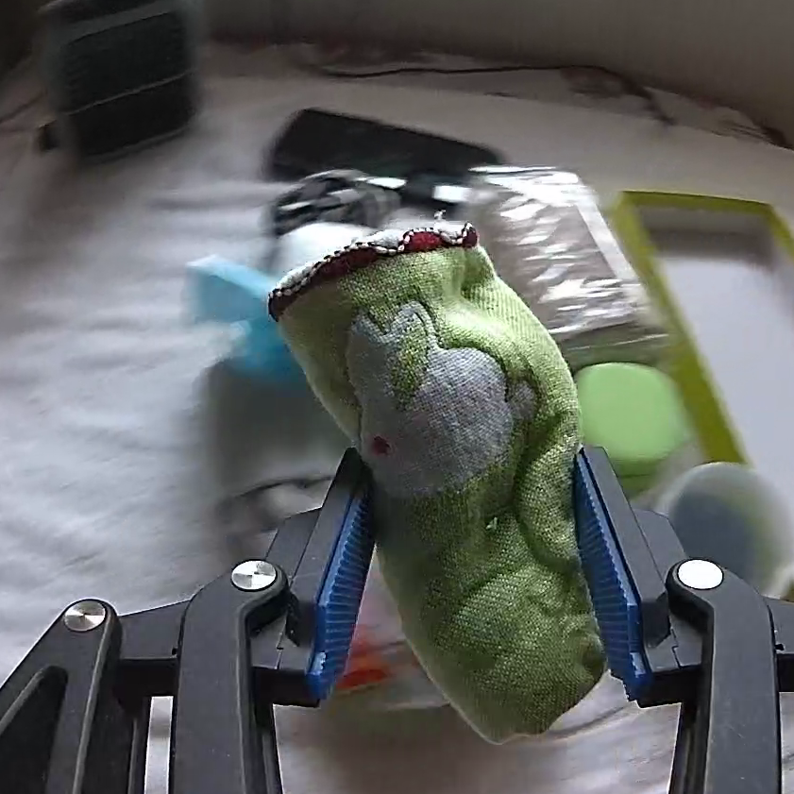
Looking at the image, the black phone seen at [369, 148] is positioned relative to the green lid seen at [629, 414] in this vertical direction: up.
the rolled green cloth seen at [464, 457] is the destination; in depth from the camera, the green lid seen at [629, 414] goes closer
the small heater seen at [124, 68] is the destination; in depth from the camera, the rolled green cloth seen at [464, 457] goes farther
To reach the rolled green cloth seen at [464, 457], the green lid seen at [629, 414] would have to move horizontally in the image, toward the left.
